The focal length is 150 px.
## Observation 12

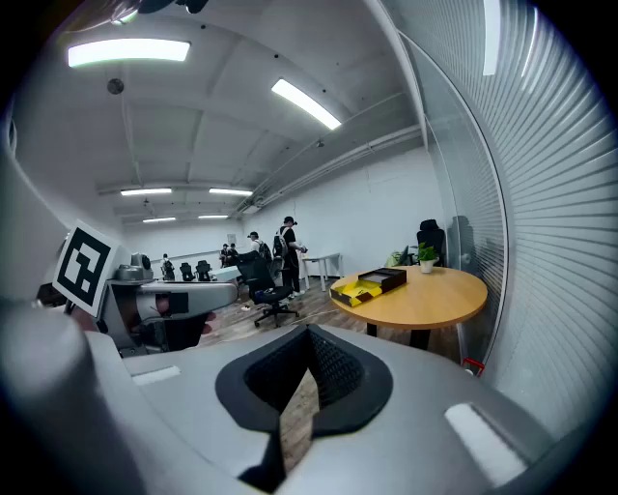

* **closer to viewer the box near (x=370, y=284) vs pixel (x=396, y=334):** the box near (x=370, y=284)
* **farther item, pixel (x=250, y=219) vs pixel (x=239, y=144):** pixel (x=250, y=219)
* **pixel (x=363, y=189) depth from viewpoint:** 3.06m
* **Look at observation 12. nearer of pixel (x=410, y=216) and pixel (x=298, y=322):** pixel (x=298, y=322)
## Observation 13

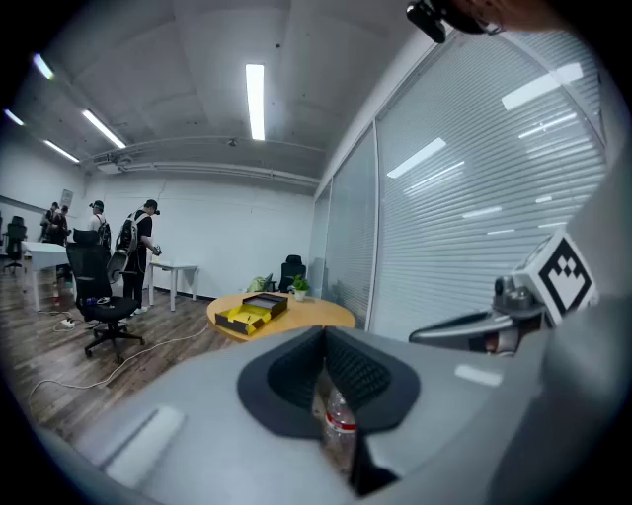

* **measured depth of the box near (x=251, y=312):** 0.81m
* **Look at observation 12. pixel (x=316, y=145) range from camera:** 2.97m
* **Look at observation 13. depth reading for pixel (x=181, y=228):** 2.59m
